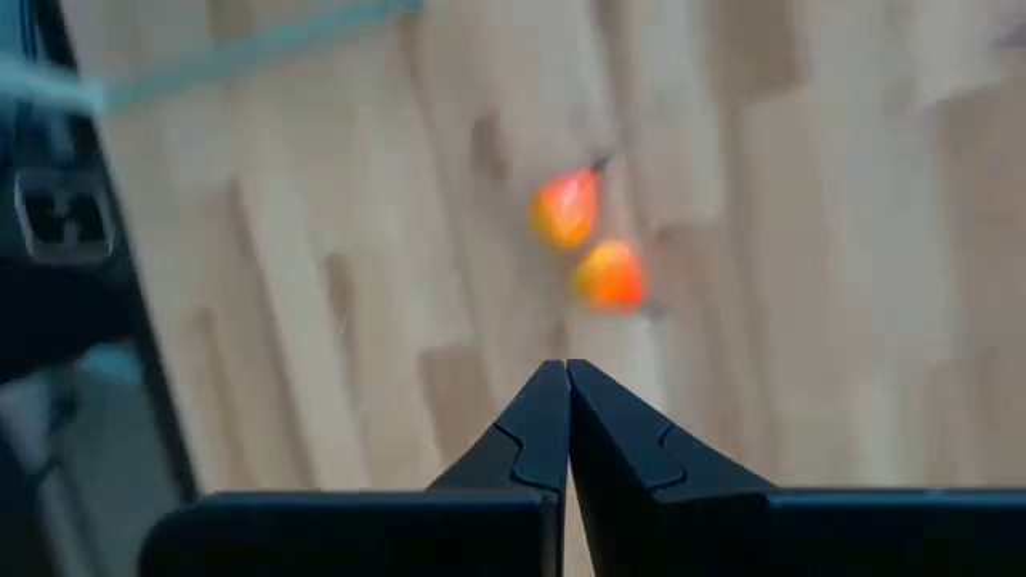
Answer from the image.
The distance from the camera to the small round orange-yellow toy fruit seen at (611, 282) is 238 mm.
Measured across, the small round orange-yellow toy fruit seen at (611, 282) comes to 35 mm.
